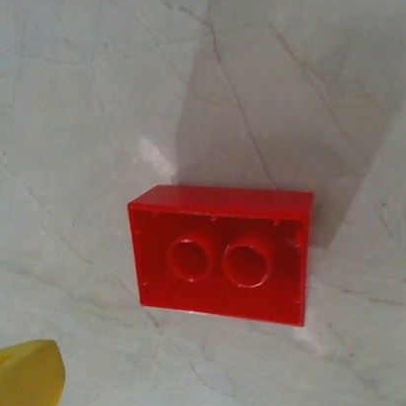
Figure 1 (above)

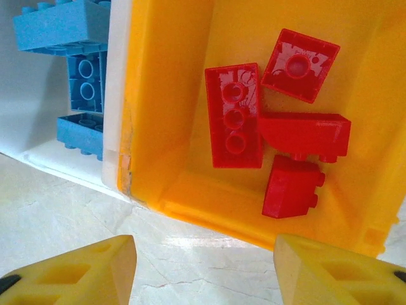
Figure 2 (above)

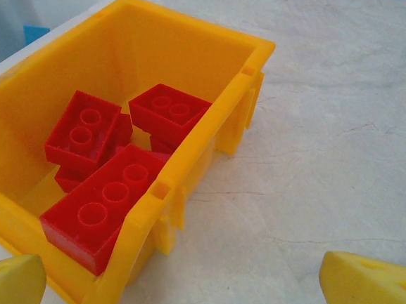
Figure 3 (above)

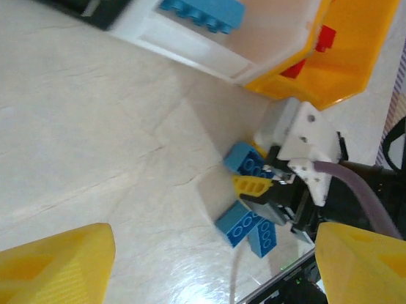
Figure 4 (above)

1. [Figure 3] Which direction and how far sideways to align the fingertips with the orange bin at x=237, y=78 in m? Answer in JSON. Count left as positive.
{"left_m": -0.031}
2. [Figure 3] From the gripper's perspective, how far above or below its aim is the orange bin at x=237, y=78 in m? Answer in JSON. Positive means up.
{"up_m": 0.048}
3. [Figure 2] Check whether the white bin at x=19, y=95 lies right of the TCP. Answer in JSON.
{"estimate": false}
